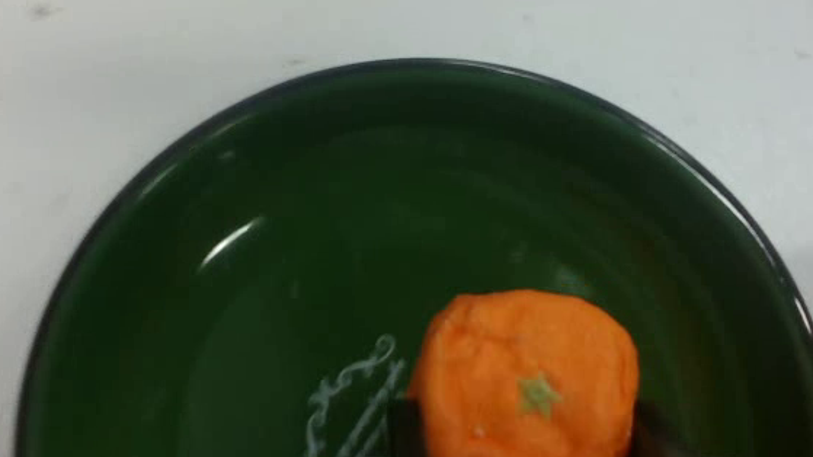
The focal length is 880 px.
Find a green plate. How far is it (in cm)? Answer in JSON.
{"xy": [253, 293], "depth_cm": 28.2}
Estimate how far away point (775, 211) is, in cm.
28.0
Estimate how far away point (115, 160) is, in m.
0.31
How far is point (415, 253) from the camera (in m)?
0.28
